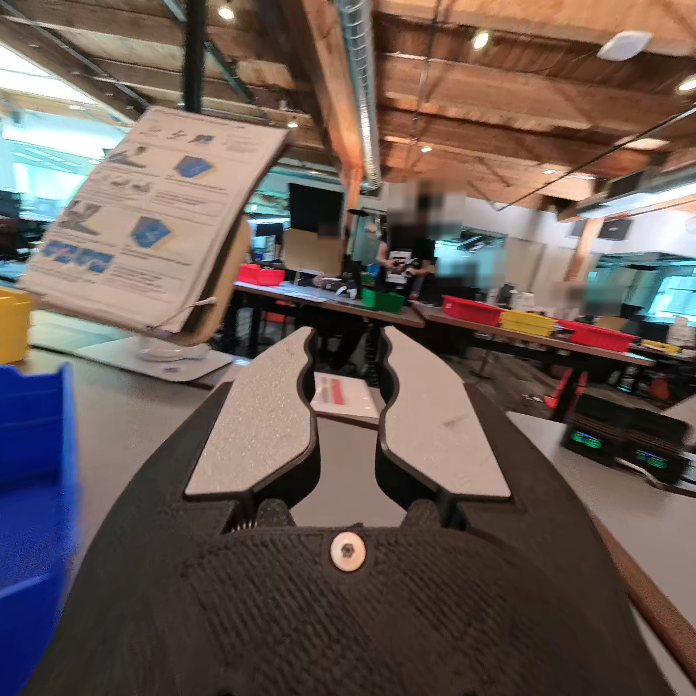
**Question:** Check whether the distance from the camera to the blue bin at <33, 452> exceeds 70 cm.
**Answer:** no

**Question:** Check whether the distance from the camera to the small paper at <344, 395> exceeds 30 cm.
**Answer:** yes

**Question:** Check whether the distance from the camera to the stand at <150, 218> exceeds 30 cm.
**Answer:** yes

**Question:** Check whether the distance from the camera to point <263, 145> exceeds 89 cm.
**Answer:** no

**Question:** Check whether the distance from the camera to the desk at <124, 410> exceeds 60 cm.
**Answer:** no

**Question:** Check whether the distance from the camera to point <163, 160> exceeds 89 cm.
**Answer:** no

